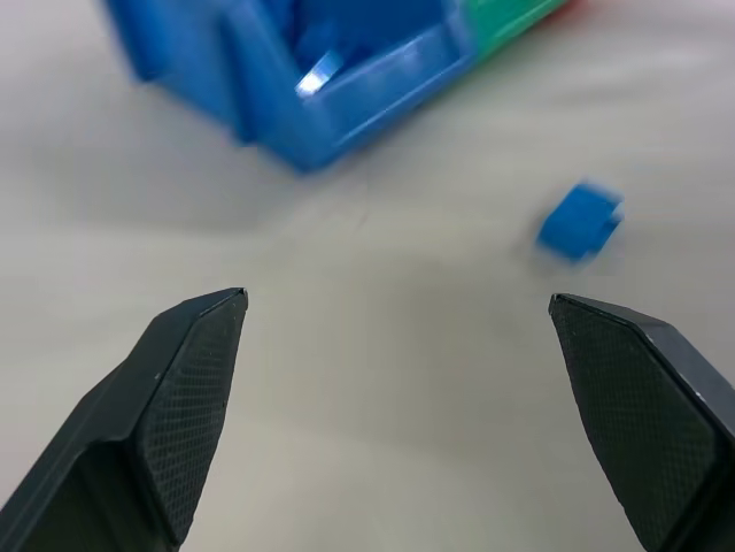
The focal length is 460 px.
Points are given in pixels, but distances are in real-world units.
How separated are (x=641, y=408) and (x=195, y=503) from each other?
7.2 cm

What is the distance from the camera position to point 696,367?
6.6 cm

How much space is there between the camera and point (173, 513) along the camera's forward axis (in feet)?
0.21

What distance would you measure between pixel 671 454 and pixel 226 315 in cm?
7.7

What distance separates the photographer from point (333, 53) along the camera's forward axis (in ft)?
0.86

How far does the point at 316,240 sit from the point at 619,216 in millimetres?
129

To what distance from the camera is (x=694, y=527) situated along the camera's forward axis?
0.197ft

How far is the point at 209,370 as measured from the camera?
0.08 meters

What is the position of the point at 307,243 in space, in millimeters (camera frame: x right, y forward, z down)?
(-25, 192, -15)

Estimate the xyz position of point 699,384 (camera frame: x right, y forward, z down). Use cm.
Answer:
(4.7, 6.3, 1.5)

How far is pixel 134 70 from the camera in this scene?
0.861 feet

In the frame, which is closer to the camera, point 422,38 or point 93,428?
point 93,428

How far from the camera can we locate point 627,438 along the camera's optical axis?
0.07m

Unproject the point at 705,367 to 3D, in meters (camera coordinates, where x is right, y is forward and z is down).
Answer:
(0.051, 0.067, 0.013)

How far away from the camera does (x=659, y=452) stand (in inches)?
2.56

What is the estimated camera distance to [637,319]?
0.259ft

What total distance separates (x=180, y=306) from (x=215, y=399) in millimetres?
18

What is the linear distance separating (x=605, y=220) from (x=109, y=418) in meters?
0.19

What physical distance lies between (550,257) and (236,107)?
0.15m
